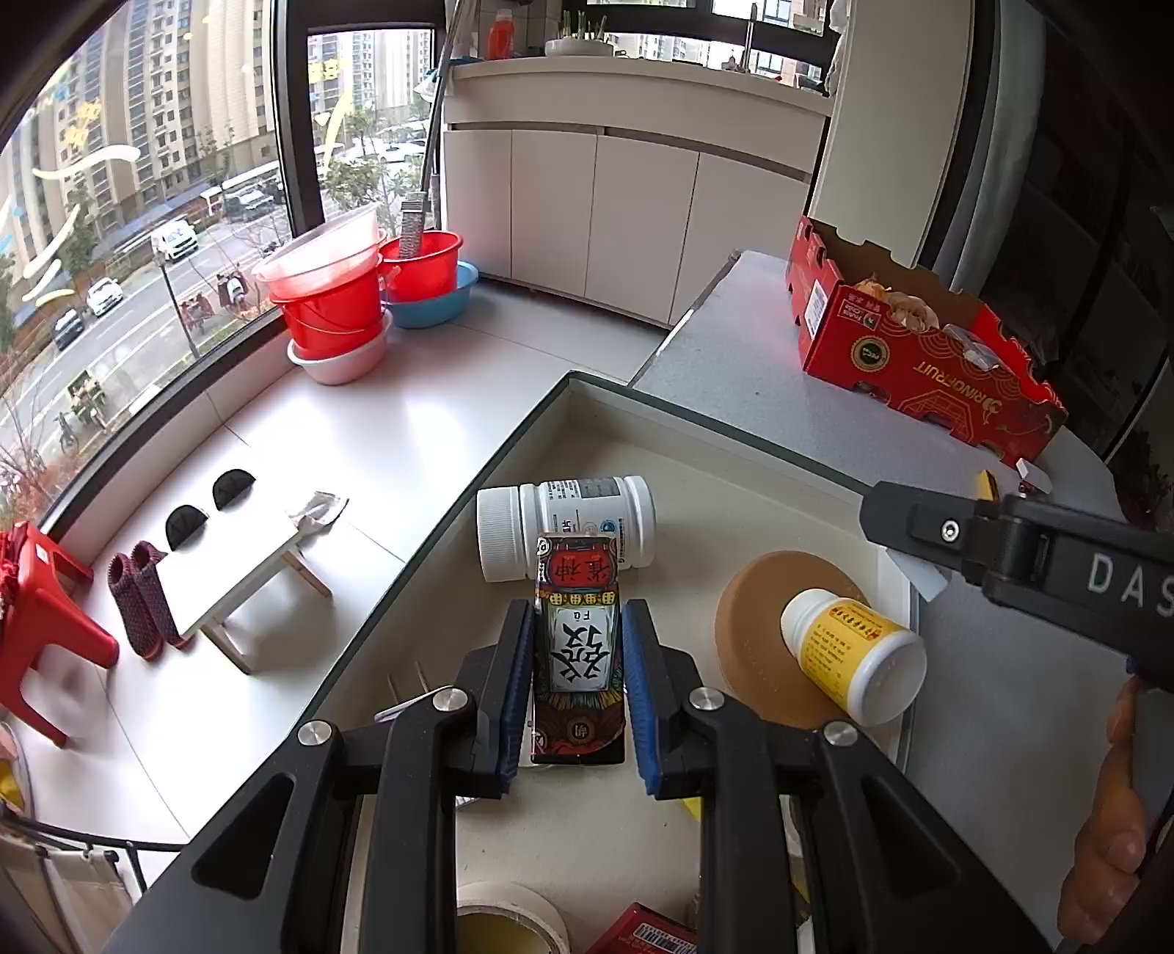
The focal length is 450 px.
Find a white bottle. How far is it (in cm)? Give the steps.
Position in the image: (596, 505)
Endpoints: (477, 536), (655, 518)
Span in pixels = √((655 - 477)² + (536 - 518)²) = 179 px
Actual span ≈ 6.8 cm
Depth = focal length × actual span / span in pixels = 450 × 6.8 / 179 = 17.1 cm
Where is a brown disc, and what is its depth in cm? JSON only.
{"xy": [760, 667], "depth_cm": 15.4}
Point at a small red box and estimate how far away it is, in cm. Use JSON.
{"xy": [853, 343], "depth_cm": 28.9}
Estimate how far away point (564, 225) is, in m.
1.163
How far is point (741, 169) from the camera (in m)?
0.813
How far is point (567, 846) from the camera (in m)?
0.124
